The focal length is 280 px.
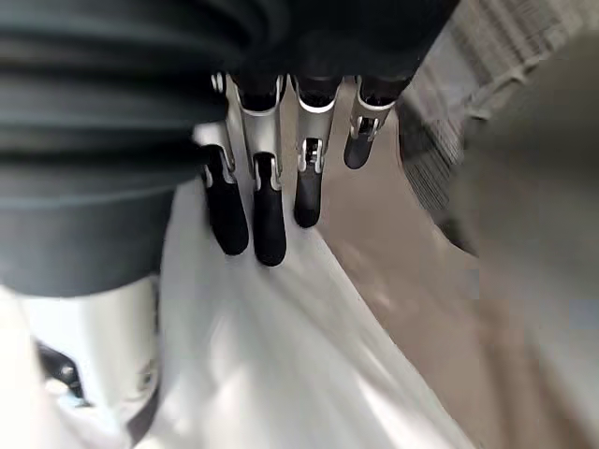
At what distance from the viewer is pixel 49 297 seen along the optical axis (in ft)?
0.18

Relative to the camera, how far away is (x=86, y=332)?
2.49 inches

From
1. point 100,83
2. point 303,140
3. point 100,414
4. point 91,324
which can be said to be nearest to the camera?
point 100,83

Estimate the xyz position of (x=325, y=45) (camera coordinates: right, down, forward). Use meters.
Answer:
(0.007, -0.041, 0.061)

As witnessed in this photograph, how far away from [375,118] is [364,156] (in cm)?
2.2

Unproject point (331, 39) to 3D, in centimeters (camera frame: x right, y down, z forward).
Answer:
(0.9, -4.2, 6.0)

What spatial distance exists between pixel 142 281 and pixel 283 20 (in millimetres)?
62

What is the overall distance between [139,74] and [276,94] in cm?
7.3

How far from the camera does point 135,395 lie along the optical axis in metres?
0.09

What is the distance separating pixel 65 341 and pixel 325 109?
114mm

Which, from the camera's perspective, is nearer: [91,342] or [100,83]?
[100,83]

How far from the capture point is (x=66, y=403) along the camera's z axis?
8.1 cm

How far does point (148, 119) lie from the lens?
1.84 inches

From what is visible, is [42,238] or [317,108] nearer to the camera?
[42,238]

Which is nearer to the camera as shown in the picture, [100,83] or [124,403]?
[100,83]

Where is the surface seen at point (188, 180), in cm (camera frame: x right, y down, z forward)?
(-2.1, -1.1, 5.8)

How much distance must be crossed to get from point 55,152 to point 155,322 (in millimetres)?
60

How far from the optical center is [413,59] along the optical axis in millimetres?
71

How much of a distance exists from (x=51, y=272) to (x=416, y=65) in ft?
0.31

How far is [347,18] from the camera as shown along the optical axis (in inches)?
2.17

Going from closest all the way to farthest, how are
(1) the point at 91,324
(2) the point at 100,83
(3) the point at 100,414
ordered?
(2) the point at 100,83
(1) the point at 91,324
(3) the point at 100,414

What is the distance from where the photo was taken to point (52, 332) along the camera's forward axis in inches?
2.40

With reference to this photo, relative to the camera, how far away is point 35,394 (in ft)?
0.39
